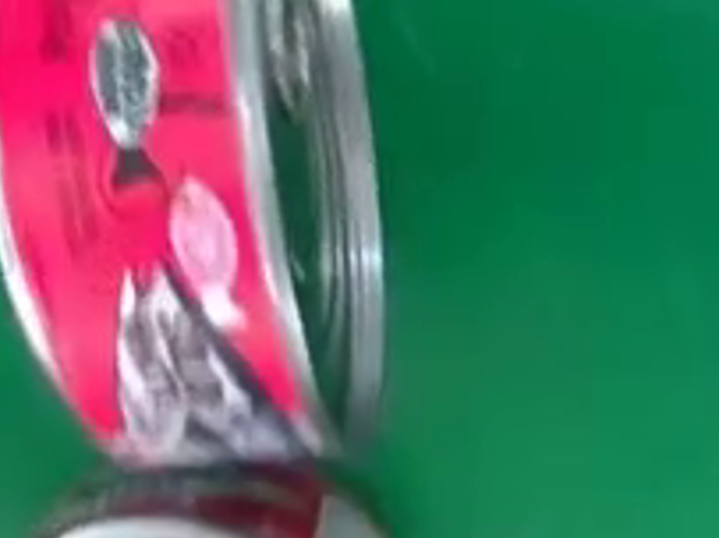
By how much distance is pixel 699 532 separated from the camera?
22.5 cm

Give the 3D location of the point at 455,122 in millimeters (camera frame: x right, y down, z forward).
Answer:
(15, -25, 208)

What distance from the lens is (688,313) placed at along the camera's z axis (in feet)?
0.702

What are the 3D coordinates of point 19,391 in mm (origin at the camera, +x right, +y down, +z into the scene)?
(-71, 25, 231)

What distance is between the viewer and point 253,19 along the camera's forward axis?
0.121 m

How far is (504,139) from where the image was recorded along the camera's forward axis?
208 mm

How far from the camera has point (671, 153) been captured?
206mm

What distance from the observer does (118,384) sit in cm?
13.0

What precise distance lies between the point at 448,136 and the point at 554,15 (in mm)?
25

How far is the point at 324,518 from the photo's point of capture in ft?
0.697

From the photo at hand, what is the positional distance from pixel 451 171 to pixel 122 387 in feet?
0.315

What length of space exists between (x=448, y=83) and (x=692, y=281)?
54 mm

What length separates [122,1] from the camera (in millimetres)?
121

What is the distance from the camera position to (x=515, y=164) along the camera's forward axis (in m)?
0.209

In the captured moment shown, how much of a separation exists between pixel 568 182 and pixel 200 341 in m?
0.101

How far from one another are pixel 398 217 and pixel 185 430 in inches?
3.52

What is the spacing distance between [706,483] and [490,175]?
7.0 cm

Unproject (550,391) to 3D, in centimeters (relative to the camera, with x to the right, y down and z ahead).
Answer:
(3.4, 2.3, 22.1)
